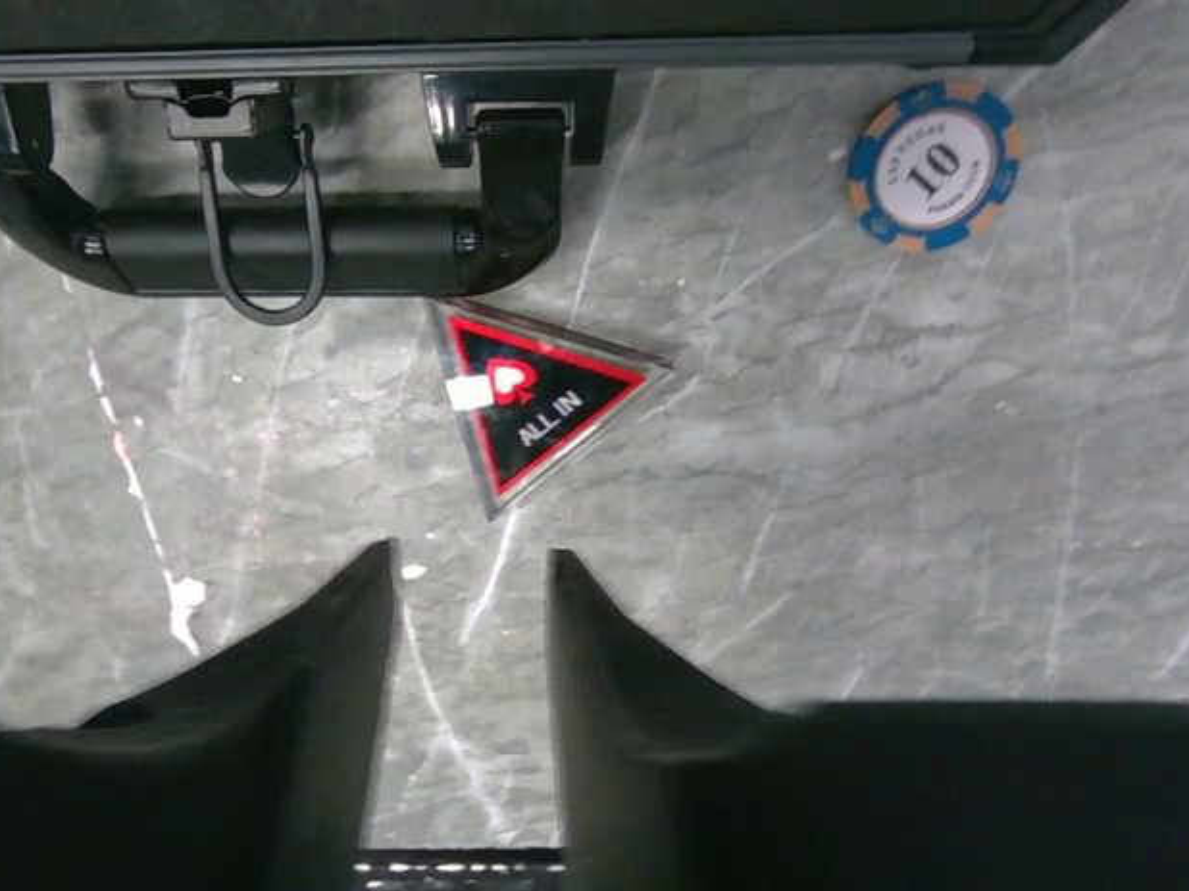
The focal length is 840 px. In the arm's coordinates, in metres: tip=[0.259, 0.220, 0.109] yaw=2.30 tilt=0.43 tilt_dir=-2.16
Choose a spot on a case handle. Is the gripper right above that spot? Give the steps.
Case handle: at (293, 249)
Going straight down, the gripper lands at: (519, 379)
Gap right in the image ≈ -0.054 m
Gap up in the image ≈ 0.039 m
Image right, in the arm's axes = (cos(yaw), sin(yaw)) = (cos(2.30), sin(2.30)) = (-0.666, 0.746)
Image up, in the arm's axes = (-sin(yaw), cos(yaw)) = (-0.746, -0.666)
Move = gap right × image right + gap up × image up = -0.054 × (-0.666, 0.746) + 0.039 × (-0.746, -0.666) = (0.007, -0.066) m
New position = tip + move = (0.259, 0.220) + (0.007, -0.066) = (0.266, 0.154) m
Length of the move = √(0.007² + (-0.066)²) = 0.066 m
Lined up (within 0.02 m)? 0.066 ≥ 0.02, so no
